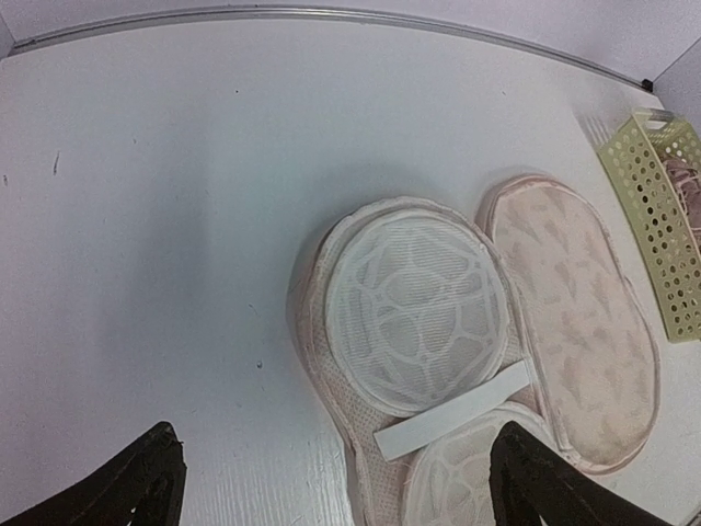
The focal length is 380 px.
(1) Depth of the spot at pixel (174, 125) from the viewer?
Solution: 30.0 cm.
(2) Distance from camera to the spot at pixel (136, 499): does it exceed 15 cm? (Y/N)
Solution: N.
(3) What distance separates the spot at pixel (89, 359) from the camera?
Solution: 22.6 cm.
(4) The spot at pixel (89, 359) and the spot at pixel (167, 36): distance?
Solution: 33.8 cm.
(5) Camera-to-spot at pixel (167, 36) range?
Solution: 33.5 cm.
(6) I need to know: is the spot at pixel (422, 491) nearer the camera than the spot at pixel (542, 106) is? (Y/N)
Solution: Y.
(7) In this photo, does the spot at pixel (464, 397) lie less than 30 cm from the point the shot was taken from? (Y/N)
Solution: Y.
